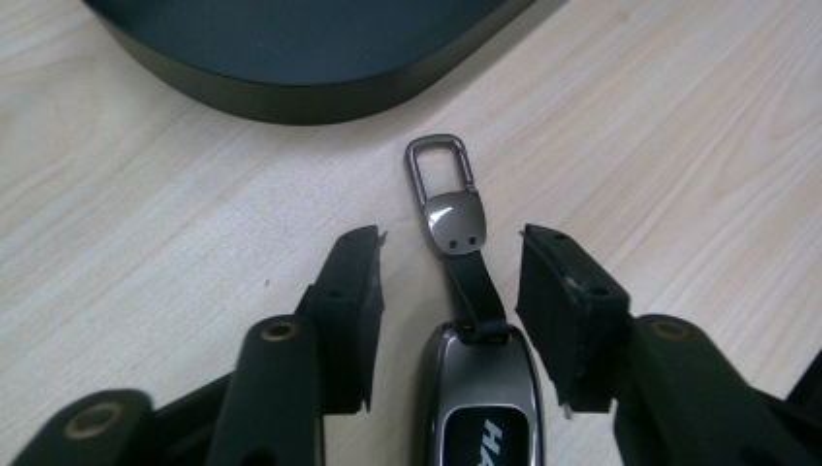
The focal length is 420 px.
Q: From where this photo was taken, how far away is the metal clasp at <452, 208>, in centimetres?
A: 14.1 cm
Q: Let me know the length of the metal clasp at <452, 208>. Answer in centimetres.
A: 4.3 cm
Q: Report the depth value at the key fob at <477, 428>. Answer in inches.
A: 4.8 in
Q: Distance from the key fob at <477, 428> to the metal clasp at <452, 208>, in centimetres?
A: 6.8 cm
